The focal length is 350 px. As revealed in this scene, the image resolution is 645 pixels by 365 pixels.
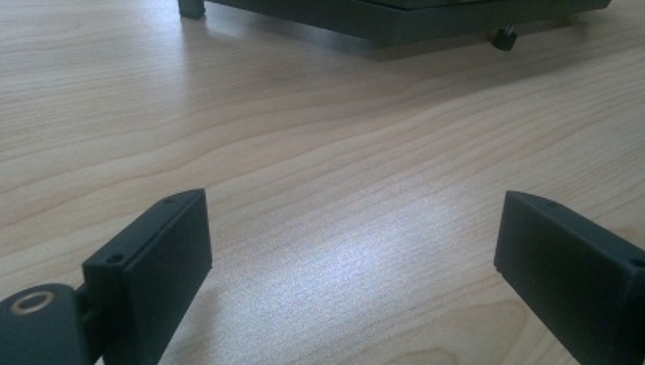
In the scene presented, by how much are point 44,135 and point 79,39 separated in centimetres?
8.6

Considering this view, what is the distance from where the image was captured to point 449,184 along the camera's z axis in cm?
17.0

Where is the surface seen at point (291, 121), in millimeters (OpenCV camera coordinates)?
(-16, -32, 183)

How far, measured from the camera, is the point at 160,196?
139 millimetres

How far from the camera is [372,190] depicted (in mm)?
159

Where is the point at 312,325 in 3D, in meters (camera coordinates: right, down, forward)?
(-0.003, 0.047, 0.115)

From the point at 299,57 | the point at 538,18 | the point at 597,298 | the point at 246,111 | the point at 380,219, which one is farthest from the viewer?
the point at 538,18

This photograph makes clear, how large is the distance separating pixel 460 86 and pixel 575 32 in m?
0.200

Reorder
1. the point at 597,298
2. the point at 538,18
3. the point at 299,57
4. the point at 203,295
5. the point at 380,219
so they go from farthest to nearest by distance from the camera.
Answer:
the point at 538,18
the point at 299,57
the point at 380,219
the point at 203,295
the point at 597,298

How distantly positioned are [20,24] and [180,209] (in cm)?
21.6

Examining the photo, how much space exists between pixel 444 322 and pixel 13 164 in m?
0.177

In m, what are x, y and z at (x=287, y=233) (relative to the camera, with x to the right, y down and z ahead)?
(-0.014, 0.020, 0.137)

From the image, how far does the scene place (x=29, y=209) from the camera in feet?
0.416

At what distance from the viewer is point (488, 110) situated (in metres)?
0.219

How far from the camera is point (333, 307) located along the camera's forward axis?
121 mm

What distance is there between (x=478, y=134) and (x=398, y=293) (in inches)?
4.66

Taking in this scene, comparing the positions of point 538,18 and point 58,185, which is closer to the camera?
point 58,185

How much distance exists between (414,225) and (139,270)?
4.45 inches

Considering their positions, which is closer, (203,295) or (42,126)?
(203,295)

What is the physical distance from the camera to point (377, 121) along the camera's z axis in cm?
19.4

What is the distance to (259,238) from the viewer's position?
134 mm

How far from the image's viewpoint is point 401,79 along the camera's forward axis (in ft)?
0.748

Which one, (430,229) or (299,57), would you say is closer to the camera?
(430,229)
